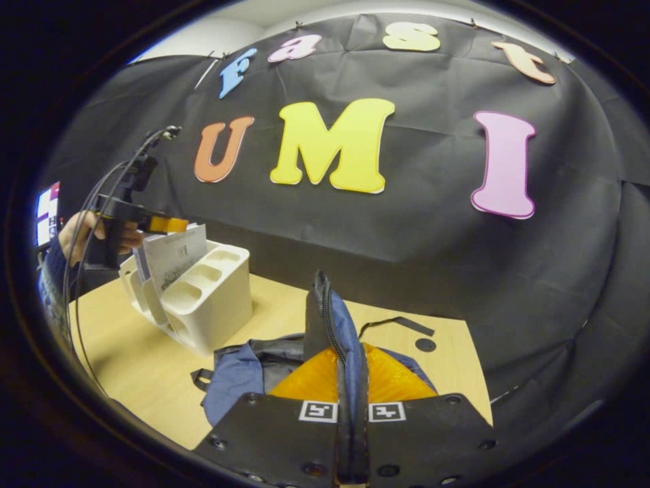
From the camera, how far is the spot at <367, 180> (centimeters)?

approximately 53.5 cm

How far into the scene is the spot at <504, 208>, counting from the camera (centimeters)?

approximately 37.2 cm

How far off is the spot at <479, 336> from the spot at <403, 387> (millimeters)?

approximately 594 mm

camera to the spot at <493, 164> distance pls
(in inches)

approximately 14.5 in

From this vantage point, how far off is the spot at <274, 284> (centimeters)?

approximately 72.8 cm

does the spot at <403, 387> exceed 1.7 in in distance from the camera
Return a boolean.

true

